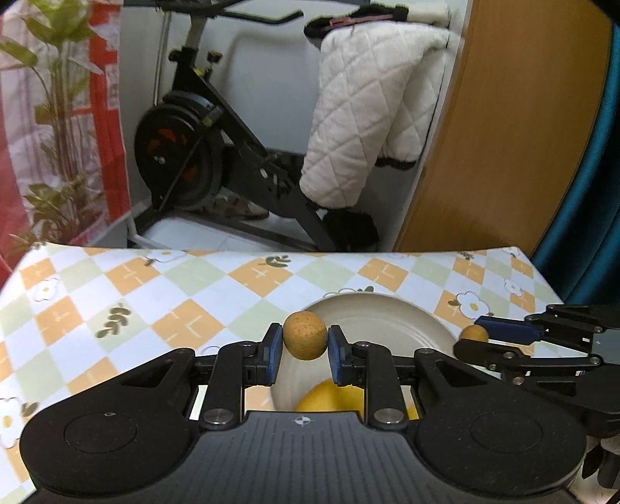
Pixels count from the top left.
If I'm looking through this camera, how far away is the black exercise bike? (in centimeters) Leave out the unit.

93

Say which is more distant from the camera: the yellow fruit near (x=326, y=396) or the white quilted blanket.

white quilted blanket

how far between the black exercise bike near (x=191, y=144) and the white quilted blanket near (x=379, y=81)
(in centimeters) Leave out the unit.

70

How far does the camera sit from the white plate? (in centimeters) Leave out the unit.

29

